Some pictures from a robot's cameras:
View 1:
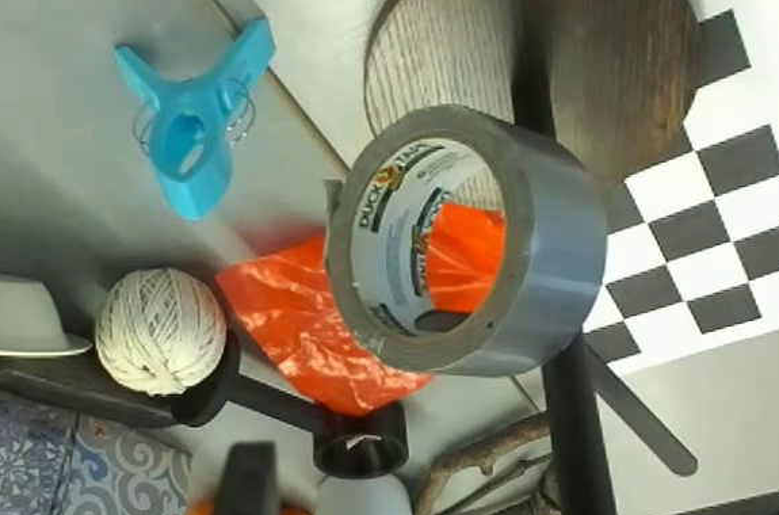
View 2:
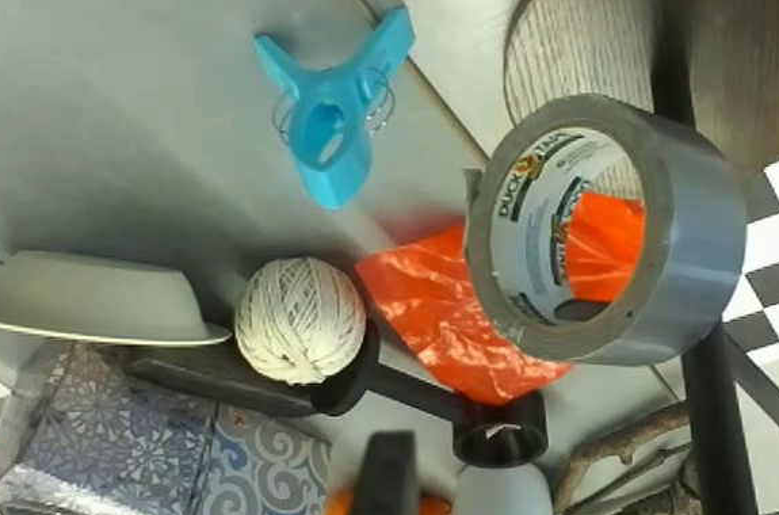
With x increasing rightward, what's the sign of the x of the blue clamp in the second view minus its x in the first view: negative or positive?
Positive.

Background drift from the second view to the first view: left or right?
Left.

